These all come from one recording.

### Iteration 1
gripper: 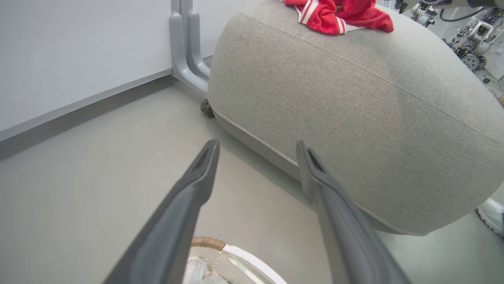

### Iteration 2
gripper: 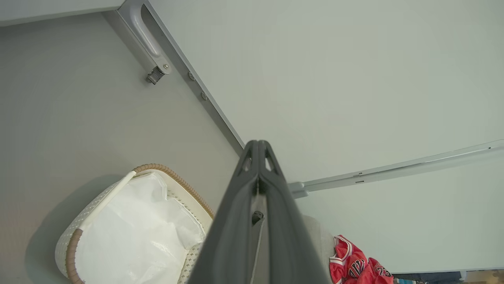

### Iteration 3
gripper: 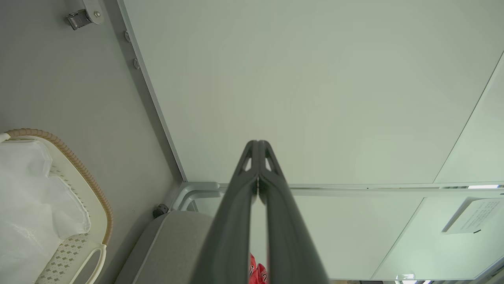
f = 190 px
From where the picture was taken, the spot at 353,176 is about 84 centimetres away.
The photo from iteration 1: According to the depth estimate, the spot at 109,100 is 56 centimetres from the camera.
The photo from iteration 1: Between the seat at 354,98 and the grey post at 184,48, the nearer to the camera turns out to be the seat.
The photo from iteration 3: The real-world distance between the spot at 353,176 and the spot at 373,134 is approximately 22 centimetres.
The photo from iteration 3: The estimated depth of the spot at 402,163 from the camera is 78 centimetres.
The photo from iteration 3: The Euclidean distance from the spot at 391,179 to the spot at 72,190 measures 109 centimetres.
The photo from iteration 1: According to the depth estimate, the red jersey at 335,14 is 33 centimetres from the camera.
